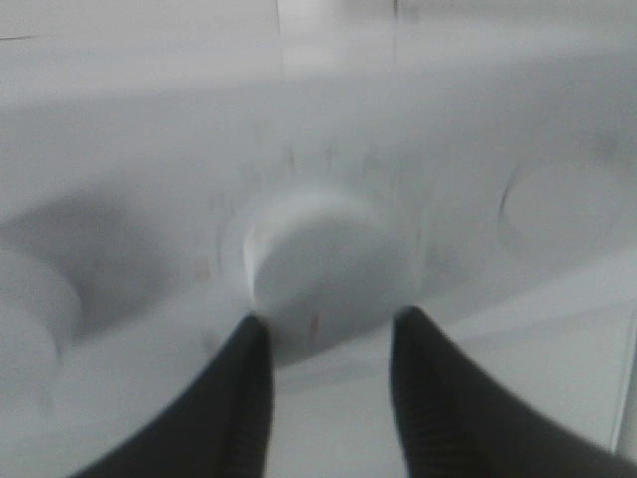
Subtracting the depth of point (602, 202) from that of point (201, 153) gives -2.2 cm.
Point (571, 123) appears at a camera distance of 11.8 cm.
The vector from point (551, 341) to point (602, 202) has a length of 4.3 cm.
